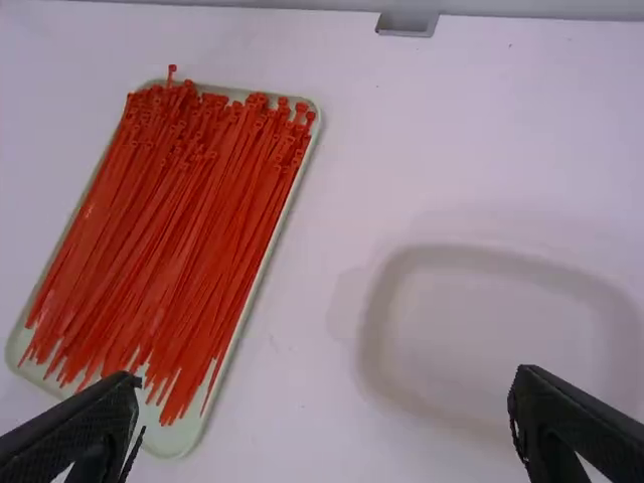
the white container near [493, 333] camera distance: 30.7 centimetres
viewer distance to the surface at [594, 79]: 35.2 centimetres
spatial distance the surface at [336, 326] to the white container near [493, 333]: 12.7 centimetres
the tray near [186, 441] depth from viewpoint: 34.8 centimetres
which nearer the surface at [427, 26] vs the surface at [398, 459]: The surface at [398, 459]
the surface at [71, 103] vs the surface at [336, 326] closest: The surface at [336, 326]
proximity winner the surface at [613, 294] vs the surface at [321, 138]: The surface at [613, 294]
